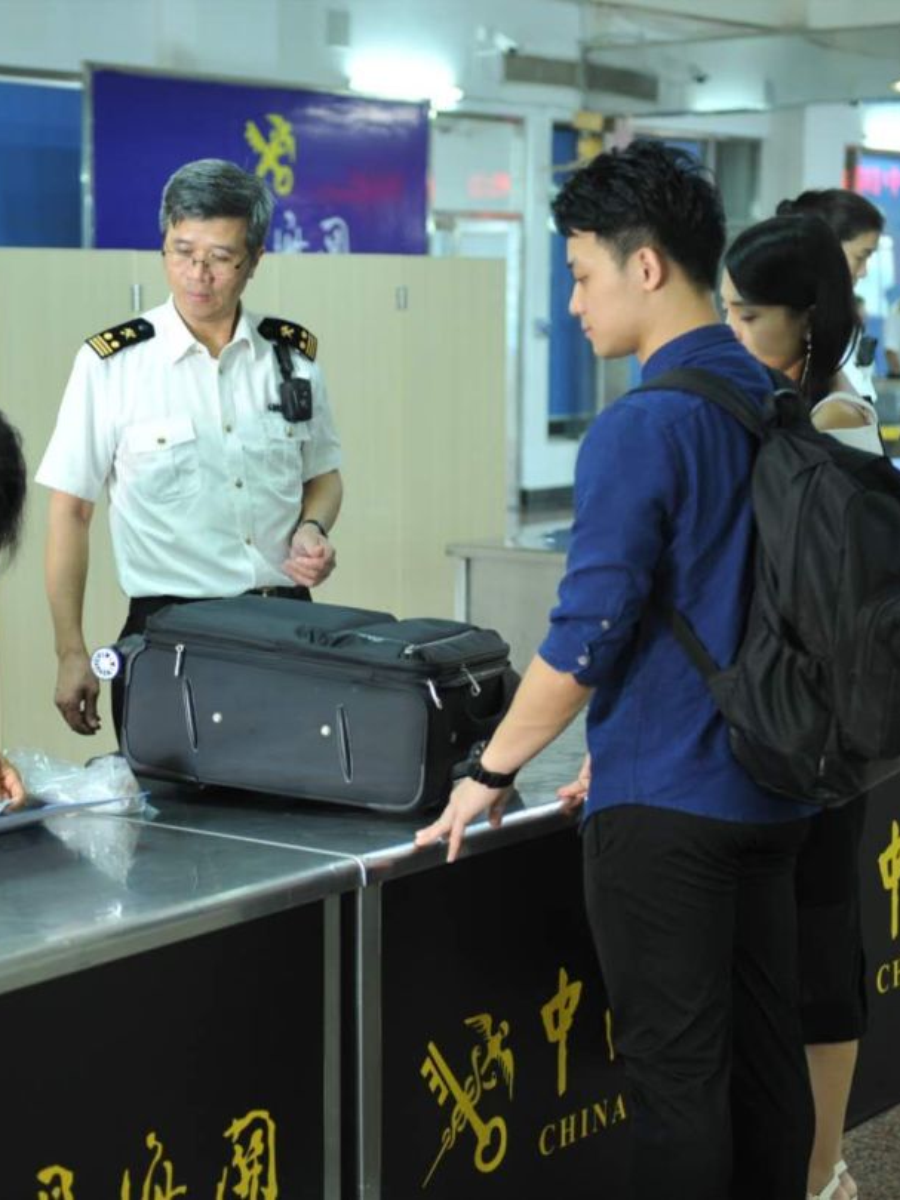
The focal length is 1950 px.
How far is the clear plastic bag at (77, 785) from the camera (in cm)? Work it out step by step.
Edge pixels: (10, 754), (145, 808)
Real size ≈ 17.1 cm
Size in the image = √((145 − 10)² + (808 − 754)²) = 145 px
Distance from the camera = focal length × real size ÷ size in the image = 1950 × 17.1 ÷ 145 = 230.0 cm
